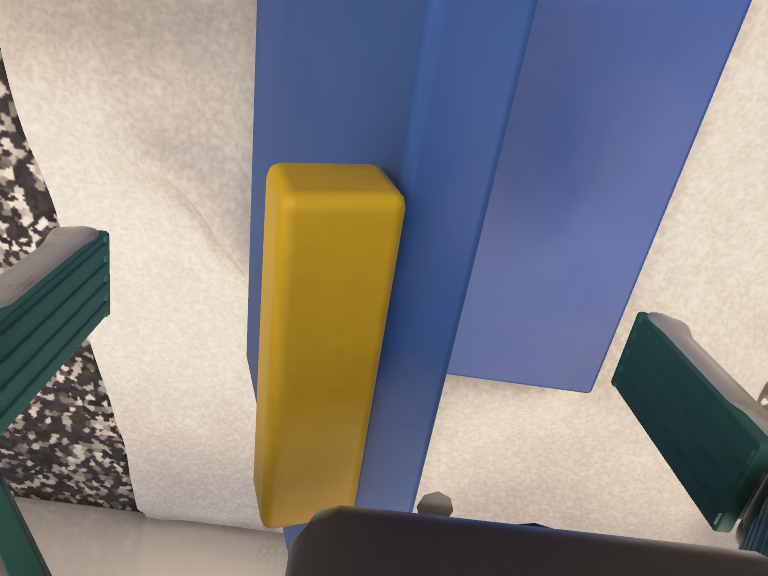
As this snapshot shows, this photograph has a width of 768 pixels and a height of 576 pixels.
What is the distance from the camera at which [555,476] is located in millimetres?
333

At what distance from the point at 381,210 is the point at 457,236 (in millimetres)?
15

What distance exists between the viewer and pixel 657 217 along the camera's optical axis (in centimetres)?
21.5

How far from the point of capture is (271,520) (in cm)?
10.0

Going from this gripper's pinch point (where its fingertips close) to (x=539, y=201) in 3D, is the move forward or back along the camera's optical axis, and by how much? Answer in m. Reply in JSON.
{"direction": "forward", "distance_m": 0.041}

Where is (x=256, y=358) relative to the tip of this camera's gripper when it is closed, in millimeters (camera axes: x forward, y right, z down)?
(45, -43, 19)

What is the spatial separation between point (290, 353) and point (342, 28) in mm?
53

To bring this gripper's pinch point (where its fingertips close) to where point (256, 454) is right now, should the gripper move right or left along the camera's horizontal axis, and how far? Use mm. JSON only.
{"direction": "left", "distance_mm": 19}

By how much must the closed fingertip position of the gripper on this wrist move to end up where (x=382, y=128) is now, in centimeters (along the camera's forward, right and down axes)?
(-8.9, 0.2, -2.8)

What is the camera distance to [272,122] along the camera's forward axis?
16.4 cm

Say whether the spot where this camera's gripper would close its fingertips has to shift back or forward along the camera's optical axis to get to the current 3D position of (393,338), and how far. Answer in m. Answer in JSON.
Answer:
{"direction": "back", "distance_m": 0.081}

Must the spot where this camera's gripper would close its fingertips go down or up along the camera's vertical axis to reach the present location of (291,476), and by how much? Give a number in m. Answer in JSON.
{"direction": "down", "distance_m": 0.023}

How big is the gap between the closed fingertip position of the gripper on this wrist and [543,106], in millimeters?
86

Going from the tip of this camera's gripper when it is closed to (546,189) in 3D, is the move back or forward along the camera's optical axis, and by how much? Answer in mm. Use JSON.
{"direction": "forward", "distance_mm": 39}

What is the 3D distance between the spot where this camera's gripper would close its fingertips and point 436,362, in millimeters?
76

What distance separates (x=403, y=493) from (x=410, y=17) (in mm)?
80

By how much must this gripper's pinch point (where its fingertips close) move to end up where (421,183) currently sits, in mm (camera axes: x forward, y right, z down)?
(-94, 7, -20)

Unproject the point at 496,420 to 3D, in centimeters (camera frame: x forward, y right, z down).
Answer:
(30.8, 5.6, 6.6)

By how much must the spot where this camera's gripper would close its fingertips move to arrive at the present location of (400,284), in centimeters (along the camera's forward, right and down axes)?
(-8.6, 0.4, -0.7)

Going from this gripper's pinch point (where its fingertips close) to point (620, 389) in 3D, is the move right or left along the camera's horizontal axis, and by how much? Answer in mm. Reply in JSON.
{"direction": "right", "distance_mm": 70}
